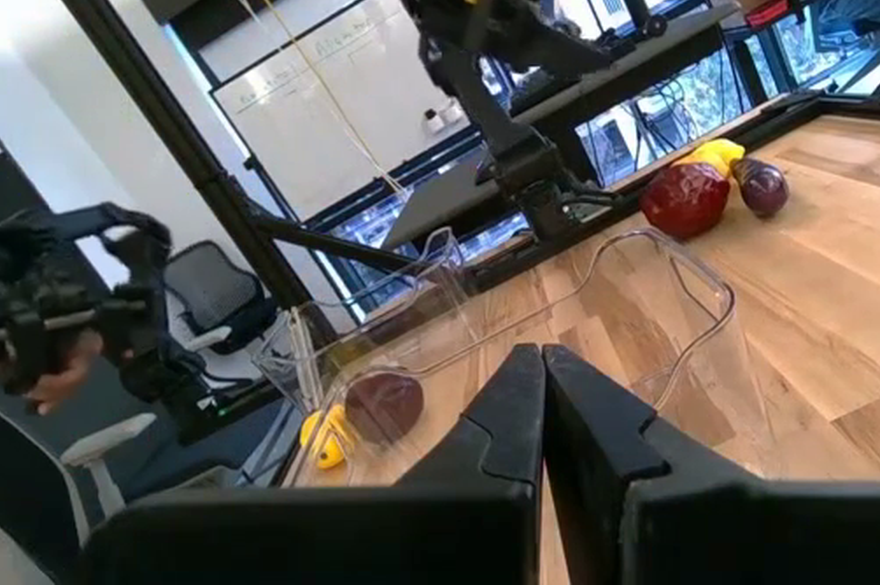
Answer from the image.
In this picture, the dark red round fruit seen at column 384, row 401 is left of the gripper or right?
left

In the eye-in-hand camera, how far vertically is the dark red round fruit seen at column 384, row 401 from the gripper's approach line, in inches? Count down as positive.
9.4

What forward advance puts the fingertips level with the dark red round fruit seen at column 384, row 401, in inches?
13.8

